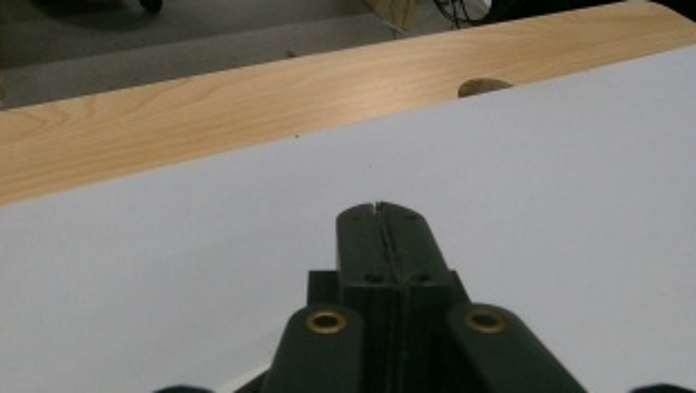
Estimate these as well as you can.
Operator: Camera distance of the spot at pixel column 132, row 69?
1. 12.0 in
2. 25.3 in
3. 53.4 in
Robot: 3. 53.4 in
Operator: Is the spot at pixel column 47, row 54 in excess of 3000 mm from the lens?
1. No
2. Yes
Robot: 1. No
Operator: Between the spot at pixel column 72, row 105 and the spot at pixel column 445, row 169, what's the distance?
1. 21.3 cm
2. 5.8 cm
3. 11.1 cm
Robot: 1. 21.3 cm
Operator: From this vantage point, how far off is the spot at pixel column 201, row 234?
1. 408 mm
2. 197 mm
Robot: 2. 197 mm
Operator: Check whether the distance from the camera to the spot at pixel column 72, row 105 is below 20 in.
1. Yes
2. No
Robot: 1. Yes
